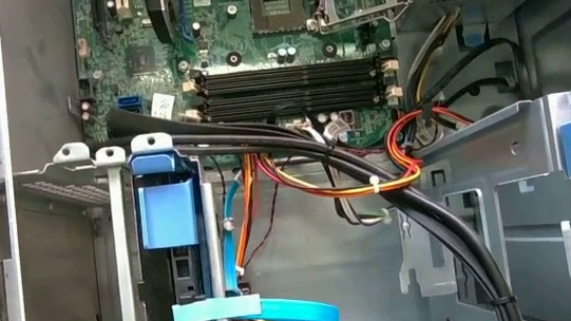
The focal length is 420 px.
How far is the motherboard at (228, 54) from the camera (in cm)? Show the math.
True span ≈ 24.4 cm
Endpoints: (77, 54), (394, 54)
Span in the image = 394 - 77 = 317 px
Depth = focal length * true span / span in the image = 420 * 24.4 / 317 = 32.3 cm
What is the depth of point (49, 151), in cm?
25.7
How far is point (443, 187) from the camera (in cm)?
27.6
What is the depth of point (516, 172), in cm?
20.1
